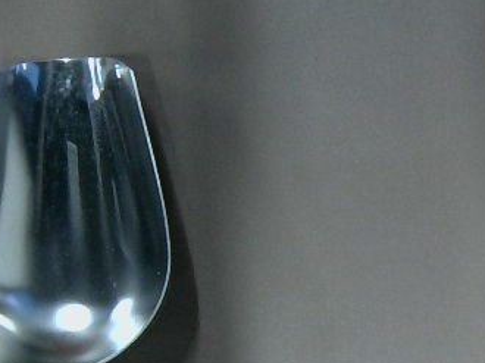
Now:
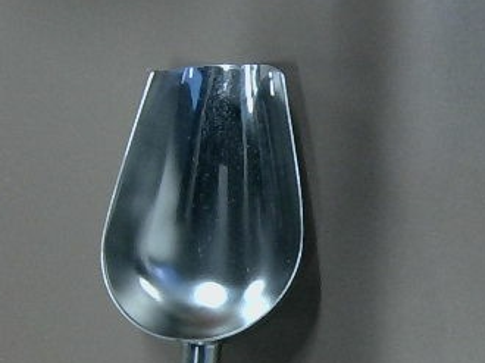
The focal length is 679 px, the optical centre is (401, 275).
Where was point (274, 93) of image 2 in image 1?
[123, 90]
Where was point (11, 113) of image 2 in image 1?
out of view
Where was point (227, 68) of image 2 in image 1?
[67, 62]
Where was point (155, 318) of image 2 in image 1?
[10, 351]
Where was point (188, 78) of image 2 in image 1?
[23, 76]
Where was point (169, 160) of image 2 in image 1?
[9, 171]
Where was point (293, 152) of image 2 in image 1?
[150, 154]
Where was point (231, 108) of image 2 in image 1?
[77, 107]
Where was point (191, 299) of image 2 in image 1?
[52, 324]
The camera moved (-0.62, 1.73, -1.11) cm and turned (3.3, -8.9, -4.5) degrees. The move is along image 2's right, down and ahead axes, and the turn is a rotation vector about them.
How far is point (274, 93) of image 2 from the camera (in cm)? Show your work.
Match in image 1: (123, 90)
Lens distortion: small
Without the rotation = (123, 90) rotated by (-3.3, 8.9, 4.5) degrees = (255, 123)
Shift in y = 123 - 93 = 30 px
Pixels from centre = 123 - 275 = -152 px
Depth = (focal length × move down - pixels from centre × move ahead) / shift = (679 × 1.73 - (-152) × (-1.11)) / 30 = (1174.67 - 168.72) / 30 = 1005.95 / 30 = 33.5 cm
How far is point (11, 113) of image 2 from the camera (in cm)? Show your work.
Match in image 1: out of view, so can't triangulate
Depth ≈ 36.9 cm
